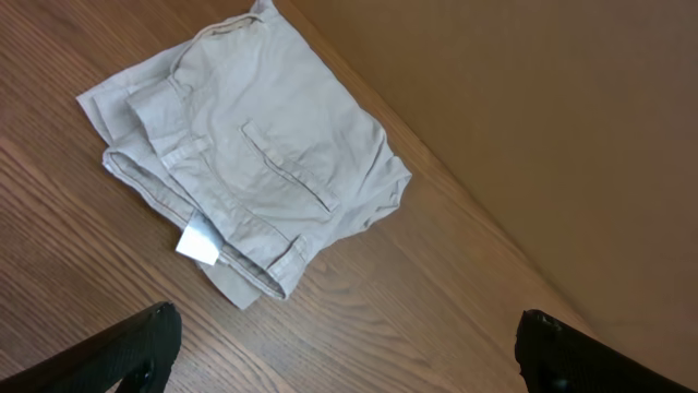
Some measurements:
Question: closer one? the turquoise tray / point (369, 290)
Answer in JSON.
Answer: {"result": null}

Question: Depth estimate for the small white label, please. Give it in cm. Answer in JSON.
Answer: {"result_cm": 32}

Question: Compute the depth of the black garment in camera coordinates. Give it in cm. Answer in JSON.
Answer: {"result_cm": null}

